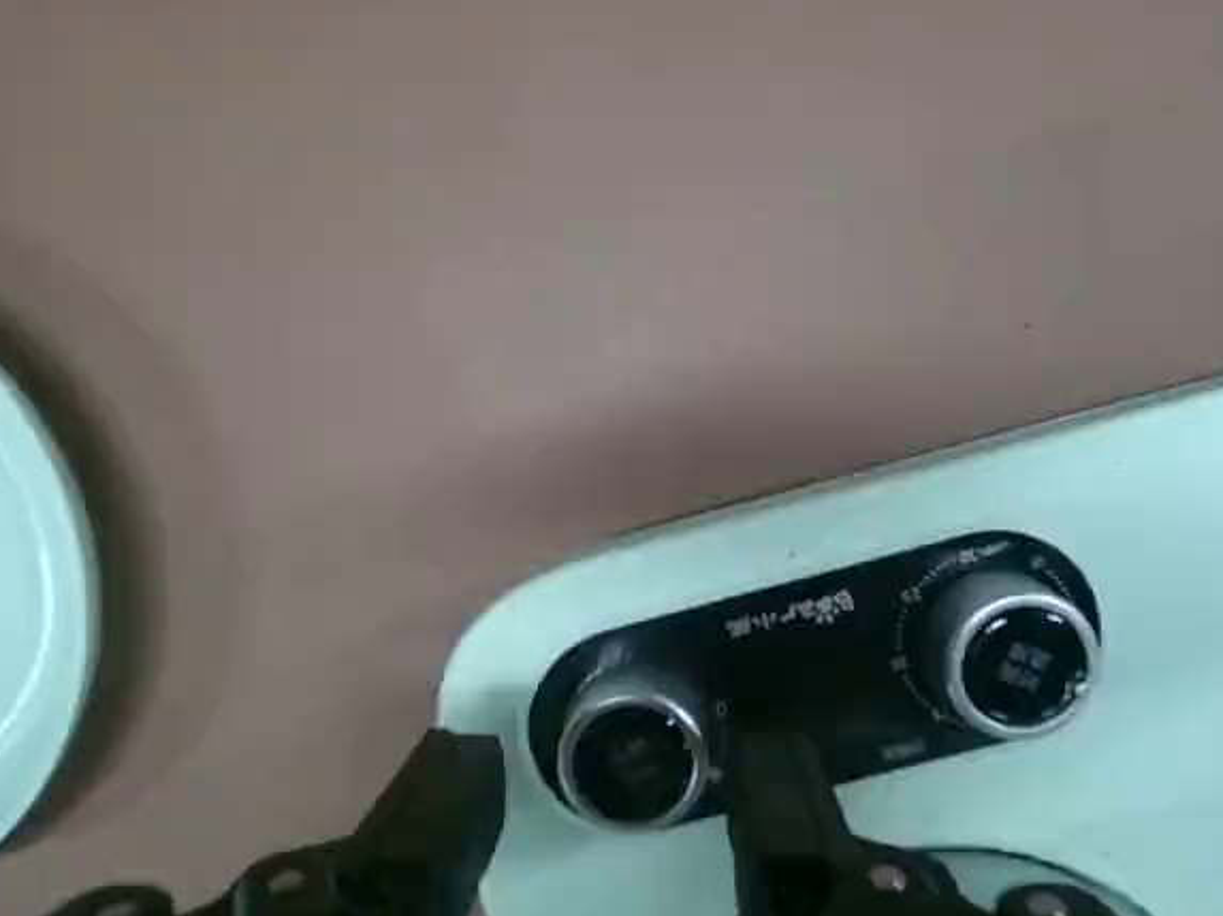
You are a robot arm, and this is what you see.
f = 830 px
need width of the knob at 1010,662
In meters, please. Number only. 0.034
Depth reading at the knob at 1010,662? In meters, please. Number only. 0.170
